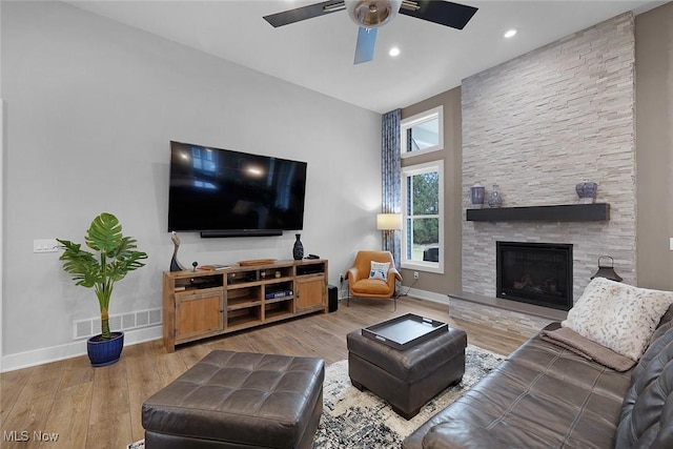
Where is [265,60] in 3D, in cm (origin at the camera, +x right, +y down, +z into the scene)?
(-91, -211, 374)

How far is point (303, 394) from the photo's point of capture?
4.79 ft

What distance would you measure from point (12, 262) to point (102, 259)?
28.8 inches

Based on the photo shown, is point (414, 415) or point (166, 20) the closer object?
point (414, 415)

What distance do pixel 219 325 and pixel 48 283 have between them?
159 cm

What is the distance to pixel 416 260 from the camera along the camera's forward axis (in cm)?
529

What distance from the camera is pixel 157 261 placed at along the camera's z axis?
329 cm

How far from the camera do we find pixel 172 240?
3.24m

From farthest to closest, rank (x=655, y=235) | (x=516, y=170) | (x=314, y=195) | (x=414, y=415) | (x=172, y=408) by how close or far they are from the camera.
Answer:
(x=314, y=195) > (x=516, y=170) > (x=655, y=235) > (x=414, y=415) > (x=172, y=408)

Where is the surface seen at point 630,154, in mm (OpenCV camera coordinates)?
(3000, -719, 2971)

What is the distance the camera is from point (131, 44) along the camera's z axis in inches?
124

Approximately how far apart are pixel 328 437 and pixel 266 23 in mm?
3704

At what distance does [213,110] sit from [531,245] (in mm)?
4343

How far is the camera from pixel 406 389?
1.82m

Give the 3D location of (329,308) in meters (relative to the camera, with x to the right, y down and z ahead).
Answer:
(-0.10, 1.23, 4.24)

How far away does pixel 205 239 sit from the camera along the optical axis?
11.8 ft

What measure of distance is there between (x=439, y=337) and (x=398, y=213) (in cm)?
328

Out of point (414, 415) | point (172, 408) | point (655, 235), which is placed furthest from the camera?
point (655, 235)

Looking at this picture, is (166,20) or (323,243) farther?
(323,243)

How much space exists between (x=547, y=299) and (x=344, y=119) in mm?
3939

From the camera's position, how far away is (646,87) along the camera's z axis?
9.81 ft

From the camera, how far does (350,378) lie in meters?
2.24

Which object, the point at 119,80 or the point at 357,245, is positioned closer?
the point at 119,80
